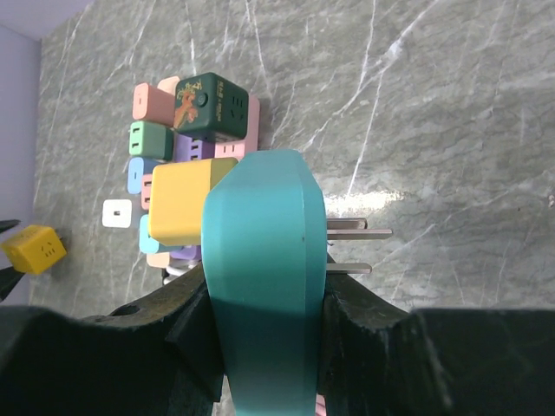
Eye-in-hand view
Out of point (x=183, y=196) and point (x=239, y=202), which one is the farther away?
Point (x=183, y=196).
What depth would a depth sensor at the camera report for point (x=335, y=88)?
About 13.8 in.
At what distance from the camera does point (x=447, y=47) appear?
About 11.7 in.
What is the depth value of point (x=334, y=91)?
About 13.8 in.
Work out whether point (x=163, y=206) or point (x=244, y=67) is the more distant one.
Point (x=244, y=67).
